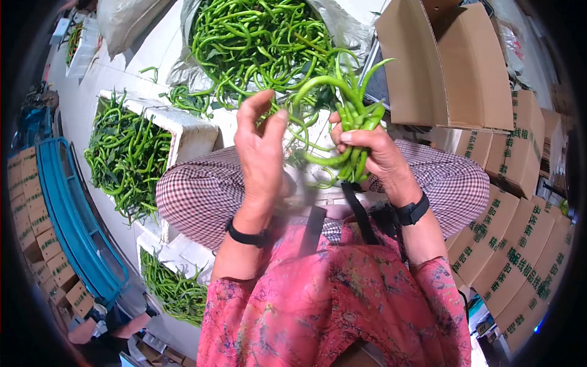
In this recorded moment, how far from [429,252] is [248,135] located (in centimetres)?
34.7

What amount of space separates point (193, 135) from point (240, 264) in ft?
1.279

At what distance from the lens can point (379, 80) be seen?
48.7 centimetres

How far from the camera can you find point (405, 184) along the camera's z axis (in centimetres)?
25.9

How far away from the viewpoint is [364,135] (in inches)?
9.28

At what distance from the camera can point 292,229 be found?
389 millimetres

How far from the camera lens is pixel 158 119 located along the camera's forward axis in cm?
41.0

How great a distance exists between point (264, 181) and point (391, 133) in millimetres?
575

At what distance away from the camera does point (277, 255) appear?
1.182 ft

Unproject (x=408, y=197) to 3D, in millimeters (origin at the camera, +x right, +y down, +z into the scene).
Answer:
(182, 40, 260)

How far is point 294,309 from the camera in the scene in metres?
0.192

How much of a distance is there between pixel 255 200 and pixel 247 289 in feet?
0.526

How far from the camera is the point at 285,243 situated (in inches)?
14.65

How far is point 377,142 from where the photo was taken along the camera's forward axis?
9.15 inches

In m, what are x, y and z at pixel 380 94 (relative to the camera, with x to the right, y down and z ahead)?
(0.261, -0.242, 0.496)

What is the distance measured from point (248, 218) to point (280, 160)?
9.2 centimetres

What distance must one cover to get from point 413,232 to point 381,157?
14.9 centimetres

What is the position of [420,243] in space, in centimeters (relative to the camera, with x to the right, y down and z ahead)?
(21.8, 12.1, 25.5)
